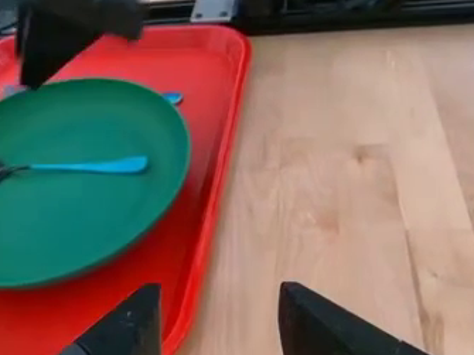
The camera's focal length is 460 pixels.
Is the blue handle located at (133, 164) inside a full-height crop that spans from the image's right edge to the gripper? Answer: no
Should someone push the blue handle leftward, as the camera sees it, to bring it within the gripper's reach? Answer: no
